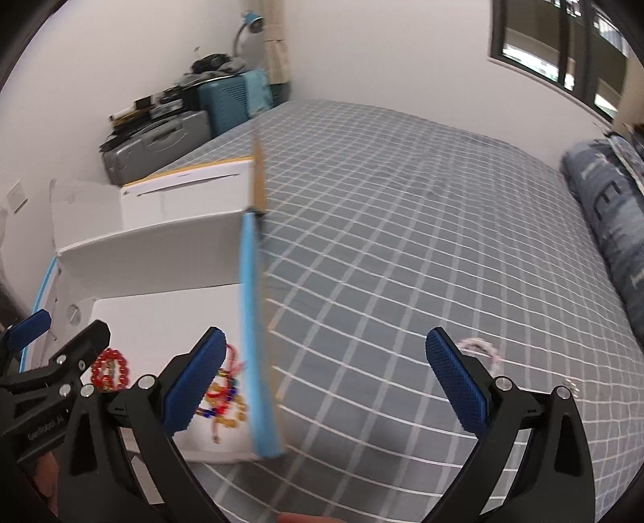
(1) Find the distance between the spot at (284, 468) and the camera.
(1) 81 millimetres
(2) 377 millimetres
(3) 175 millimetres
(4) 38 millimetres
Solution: (3) 175 millimetres
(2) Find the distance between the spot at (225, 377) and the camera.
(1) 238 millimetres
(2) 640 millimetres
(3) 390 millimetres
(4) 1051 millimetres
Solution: (1) 238 millimetres
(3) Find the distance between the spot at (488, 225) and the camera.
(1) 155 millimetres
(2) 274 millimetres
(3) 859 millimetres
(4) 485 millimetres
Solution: (4) 485 millimetres
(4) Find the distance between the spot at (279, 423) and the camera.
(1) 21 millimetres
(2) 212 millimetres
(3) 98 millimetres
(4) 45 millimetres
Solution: (2) 212 millimetres
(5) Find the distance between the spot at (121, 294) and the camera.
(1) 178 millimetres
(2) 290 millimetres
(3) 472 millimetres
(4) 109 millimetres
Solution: (2) 290 millimetres
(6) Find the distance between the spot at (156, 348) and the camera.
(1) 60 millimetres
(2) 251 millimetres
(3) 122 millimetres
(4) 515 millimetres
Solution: (2) 251 millimetres
